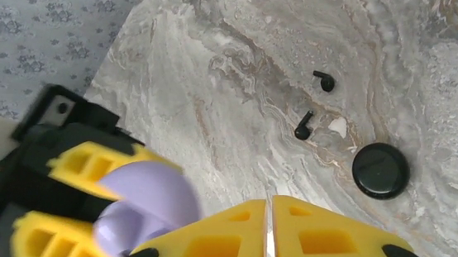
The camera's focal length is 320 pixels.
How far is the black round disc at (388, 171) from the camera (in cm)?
26.9
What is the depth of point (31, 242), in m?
0.133
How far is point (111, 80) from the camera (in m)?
0.624
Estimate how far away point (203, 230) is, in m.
0.071
